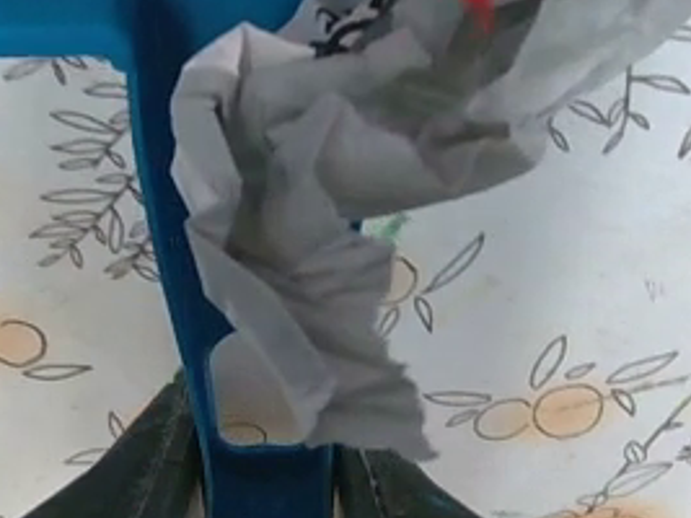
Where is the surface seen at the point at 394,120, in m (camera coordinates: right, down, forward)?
(0.004, -0.011, 0.081)

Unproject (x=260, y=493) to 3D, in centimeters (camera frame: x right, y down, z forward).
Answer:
(-1.1, 2.9, 12.5)

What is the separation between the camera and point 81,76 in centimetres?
11.2

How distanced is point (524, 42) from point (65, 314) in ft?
0.265

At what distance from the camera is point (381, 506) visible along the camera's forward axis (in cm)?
9.9

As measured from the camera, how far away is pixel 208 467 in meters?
0.124

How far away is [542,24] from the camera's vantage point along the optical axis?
0.077m

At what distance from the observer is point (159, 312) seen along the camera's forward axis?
0.136 meters

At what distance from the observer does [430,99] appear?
0.262ft

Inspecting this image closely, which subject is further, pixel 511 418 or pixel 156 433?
pixel 511 418

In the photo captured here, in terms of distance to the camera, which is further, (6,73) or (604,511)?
(604,511)

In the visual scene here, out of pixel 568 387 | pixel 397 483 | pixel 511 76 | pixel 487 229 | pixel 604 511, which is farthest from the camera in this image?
pixel 604 511

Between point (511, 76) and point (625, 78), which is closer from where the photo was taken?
point (511, 76)

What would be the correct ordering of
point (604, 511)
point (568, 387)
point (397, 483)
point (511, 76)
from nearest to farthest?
point (511, 76) < point (397, 483) < point (568, 387) < point (604, 511)

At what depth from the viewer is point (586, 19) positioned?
0.076 meters

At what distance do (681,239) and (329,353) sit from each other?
67mm

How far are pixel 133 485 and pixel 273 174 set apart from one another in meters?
0.038

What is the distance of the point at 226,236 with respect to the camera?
85 mm

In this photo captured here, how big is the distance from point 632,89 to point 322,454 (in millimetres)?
57

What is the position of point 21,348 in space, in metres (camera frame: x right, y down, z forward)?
(-0.045, 0.012, 0.138)

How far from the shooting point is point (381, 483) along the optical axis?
4.15 inches
